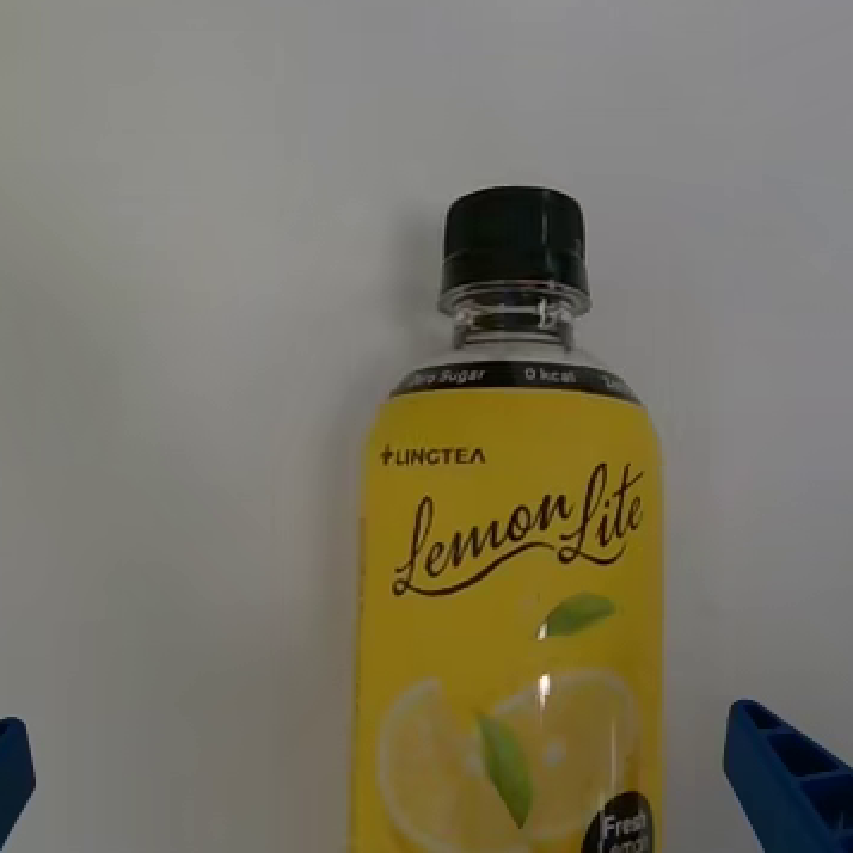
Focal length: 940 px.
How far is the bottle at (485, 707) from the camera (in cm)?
18.0
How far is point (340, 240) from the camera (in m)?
0.238
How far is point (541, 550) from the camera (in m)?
0.168
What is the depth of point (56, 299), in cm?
23.8
